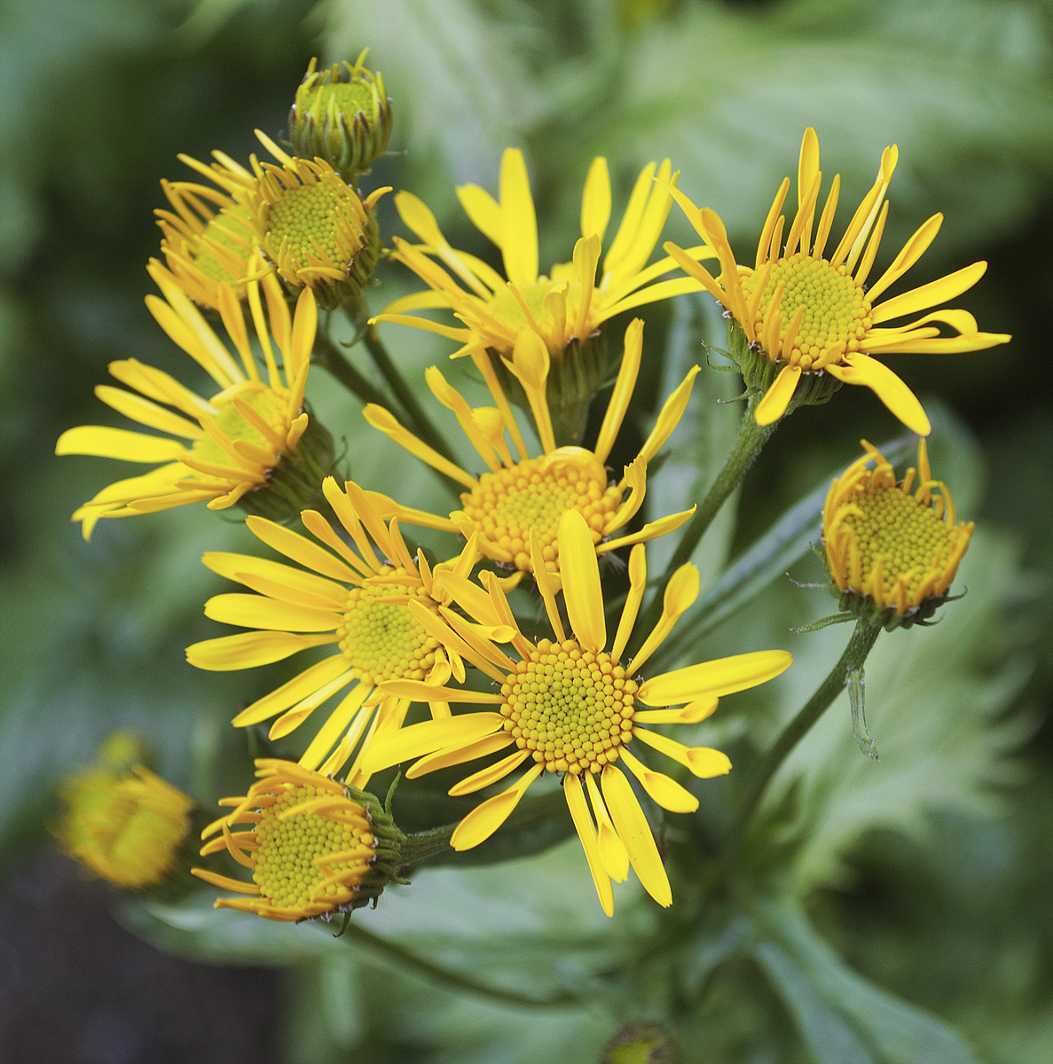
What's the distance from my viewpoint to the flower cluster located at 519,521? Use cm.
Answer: About 14.3 centimeters.
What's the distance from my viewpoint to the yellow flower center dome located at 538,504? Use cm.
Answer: About 14.5 centimeters.
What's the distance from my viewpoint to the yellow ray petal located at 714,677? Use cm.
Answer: About 12.9 centimeters.
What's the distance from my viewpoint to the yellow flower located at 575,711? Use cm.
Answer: About 13.5 centimeters.
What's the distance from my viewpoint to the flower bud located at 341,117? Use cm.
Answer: About 14.8 centimeters.
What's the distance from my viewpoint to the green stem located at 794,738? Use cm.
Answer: About 14.5 centimeters.
